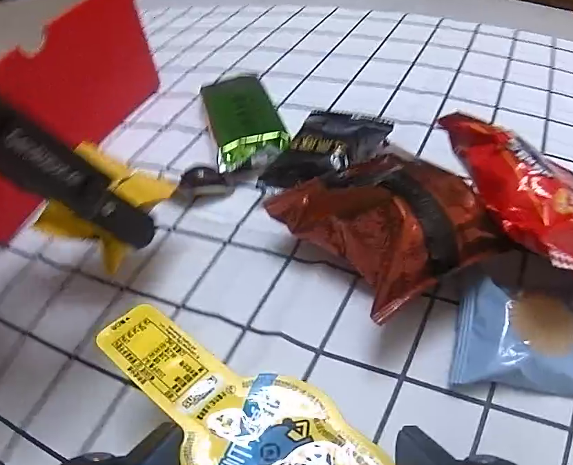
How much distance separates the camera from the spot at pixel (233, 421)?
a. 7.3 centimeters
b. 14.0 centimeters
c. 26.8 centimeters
b
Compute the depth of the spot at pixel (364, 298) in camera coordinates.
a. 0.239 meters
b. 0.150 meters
a
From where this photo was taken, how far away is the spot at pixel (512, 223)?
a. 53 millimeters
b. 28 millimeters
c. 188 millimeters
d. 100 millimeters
c
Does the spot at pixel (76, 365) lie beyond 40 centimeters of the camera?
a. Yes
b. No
b
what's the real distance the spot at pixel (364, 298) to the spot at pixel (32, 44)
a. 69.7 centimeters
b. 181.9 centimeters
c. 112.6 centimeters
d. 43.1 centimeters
d
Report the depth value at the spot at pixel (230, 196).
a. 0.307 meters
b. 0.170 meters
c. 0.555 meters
a
